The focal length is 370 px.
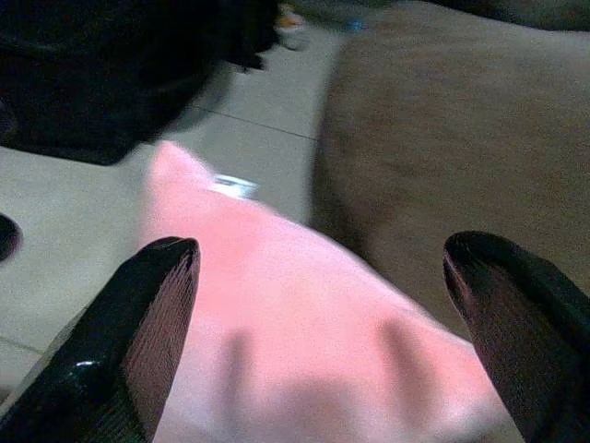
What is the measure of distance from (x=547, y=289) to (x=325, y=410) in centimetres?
12.9

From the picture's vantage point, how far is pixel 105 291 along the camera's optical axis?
68mm

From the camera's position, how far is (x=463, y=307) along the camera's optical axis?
0.097 meters

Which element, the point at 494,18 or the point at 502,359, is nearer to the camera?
the point at 502,359

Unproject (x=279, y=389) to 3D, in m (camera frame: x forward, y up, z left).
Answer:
(0.182, -0.085, 0.008)

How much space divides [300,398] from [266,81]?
0.857 meters

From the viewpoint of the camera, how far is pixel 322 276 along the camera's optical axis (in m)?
0.215

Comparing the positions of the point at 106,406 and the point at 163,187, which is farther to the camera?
the point at 163,187

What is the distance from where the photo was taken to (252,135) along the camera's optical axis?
2.671 feet

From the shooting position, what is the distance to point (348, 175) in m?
0.261

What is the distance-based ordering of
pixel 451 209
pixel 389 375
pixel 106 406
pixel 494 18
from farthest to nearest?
pixel 494 18
pixel 451 209
pixel 389 375
pixel 106 406

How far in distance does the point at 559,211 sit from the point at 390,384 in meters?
0.130

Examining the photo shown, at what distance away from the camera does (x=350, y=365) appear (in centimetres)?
17.7

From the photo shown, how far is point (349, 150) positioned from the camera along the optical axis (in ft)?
0.882

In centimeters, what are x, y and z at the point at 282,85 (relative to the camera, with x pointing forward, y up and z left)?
(91.3, 32.7, 3.1)

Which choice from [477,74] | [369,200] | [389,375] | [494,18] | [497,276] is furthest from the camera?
[494,18]

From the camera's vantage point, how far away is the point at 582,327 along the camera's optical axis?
6.0 cm

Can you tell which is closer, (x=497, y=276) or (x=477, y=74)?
(x=497, y=276)

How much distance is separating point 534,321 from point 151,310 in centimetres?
7.1

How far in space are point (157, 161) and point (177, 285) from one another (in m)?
0.221

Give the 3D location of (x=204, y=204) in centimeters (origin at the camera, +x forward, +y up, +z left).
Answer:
(25.6, 0.9, 6.3)

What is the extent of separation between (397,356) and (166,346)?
0.136m

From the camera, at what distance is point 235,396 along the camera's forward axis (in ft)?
0.644
